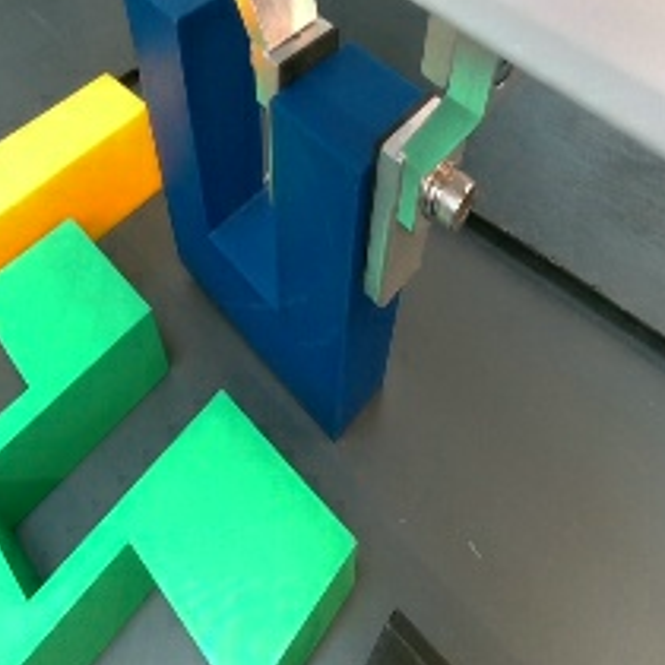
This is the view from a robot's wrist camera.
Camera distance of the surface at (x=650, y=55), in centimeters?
Somewhere near 5.8 centimeters.
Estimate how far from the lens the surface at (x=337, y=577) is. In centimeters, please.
Roughly 14.2 centimeters.
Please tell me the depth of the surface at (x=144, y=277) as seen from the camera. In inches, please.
Roughly 9.1 inches from the viewpoint.
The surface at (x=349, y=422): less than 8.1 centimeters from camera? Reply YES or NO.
NO
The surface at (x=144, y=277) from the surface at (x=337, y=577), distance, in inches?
The distance is about 5.8 inches.
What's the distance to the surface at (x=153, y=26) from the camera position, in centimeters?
Estimated at 15.6 centimeters.
